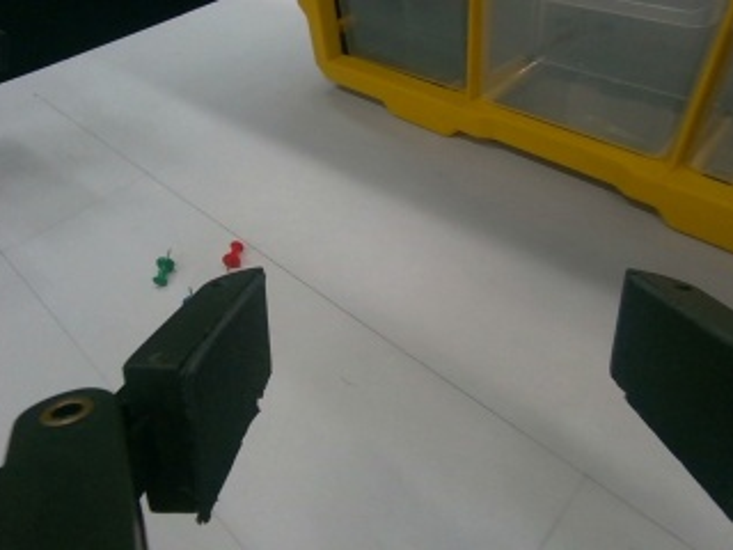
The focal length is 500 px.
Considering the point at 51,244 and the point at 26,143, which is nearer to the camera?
the point at 51,244

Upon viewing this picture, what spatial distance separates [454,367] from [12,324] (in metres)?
0.215

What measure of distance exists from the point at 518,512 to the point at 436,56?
25.4 centimetres

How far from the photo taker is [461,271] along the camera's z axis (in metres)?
0.237

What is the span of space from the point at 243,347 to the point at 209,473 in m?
0.022

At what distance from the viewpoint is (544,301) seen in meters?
0.218

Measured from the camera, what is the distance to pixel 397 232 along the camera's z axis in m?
0.262

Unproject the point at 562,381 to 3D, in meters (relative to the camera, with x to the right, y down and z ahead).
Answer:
(0.077, 0.042, 0.191)

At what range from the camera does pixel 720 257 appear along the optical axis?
0.728ft

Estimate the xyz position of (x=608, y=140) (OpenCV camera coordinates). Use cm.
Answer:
(12.6, -6.9, 25.0)

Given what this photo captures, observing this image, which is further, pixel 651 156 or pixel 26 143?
pixel 26 143

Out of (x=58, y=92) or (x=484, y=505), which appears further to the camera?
(x=58, y=92)

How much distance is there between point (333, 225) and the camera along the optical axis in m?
0.272

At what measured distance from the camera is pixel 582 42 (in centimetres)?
23.0

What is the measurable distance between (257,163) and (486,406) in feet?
0.705

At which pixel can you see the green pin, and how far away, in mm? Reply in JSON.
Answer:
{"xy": [163, 269], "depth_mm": 256}

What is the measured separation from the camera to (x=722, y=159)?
21.6 cm

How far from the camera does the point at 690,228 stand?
23.0 cm
